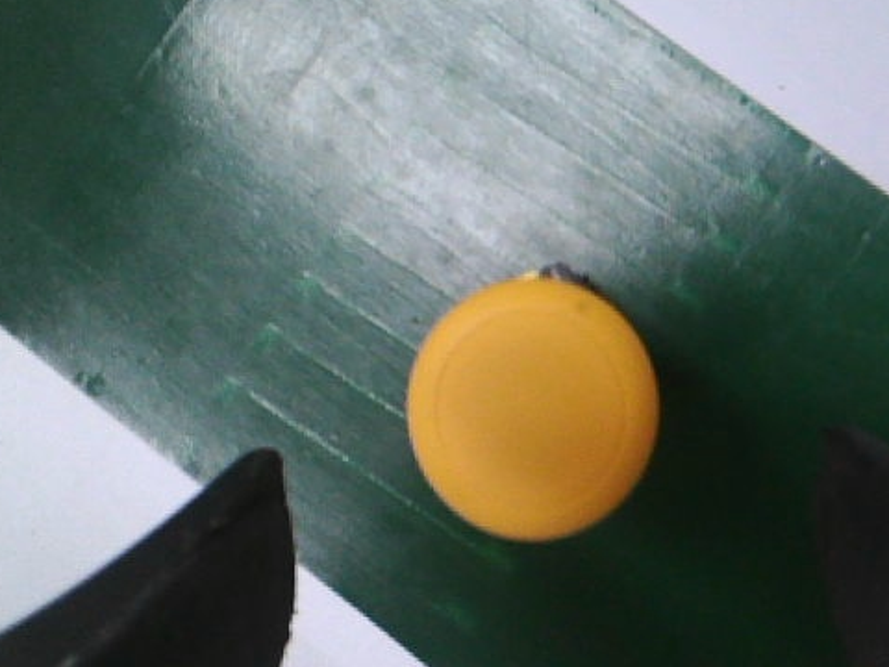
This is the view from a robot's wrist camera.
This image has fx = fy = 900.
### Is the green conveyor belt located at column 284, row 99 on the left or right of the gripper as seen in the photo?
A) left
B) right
A)

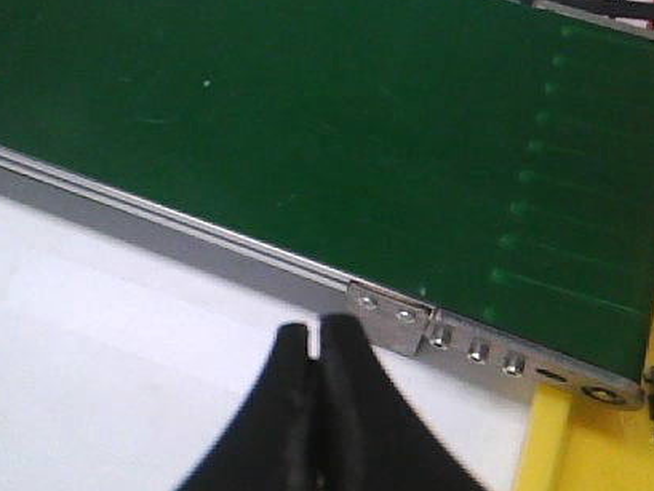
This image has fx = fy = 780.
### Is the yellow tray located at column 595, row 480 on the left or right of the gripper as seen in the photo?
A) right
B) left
A)

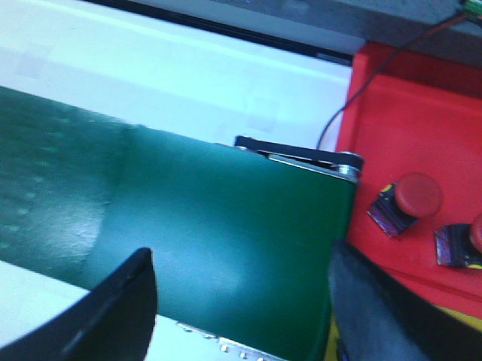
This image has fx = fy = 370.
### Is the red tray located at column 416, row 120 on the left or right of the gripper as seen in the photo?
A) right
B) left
A)

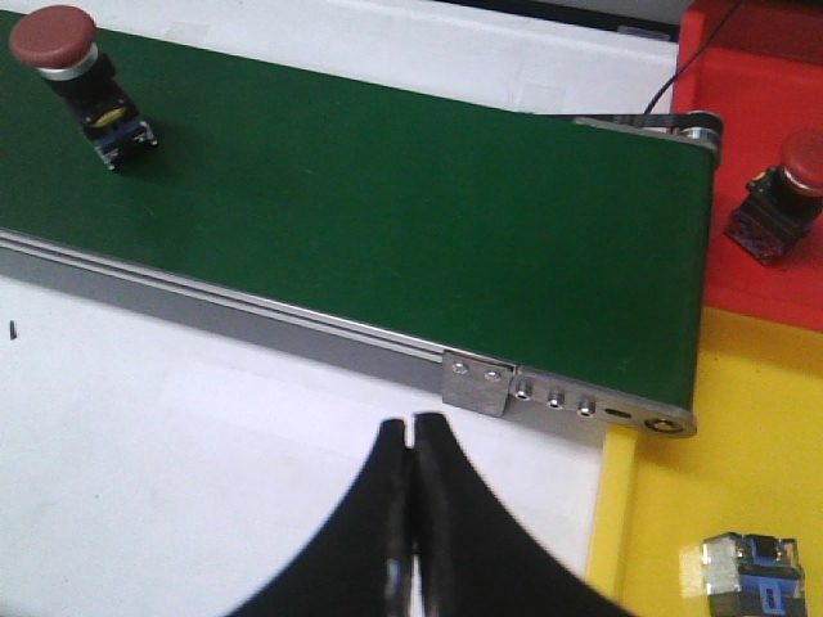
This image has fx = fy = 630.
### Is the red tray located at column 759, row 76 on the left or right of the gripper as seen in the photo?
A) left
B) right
B)

